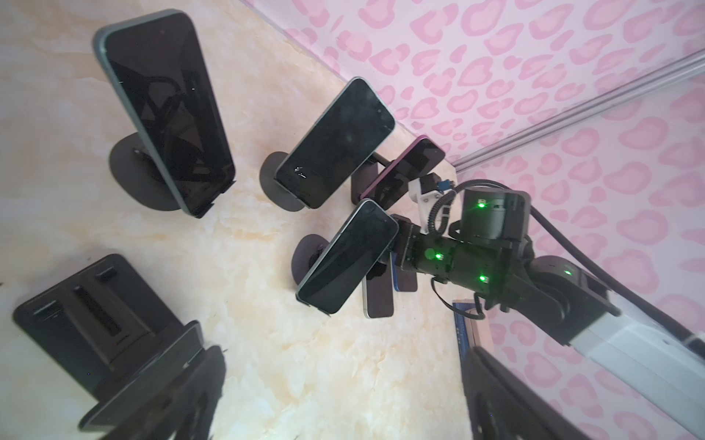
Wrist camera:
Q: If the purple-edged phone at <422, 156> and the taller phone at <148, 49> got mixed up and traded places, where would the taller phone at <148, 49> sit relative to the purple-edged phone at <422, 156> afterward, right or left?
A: Right.
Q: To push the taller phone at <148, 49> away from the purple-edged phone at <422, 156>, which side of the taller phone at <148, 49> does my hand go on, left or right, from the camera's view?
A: Right.
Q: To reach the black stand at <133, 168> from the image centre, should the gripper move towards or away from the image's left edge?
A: Towards.
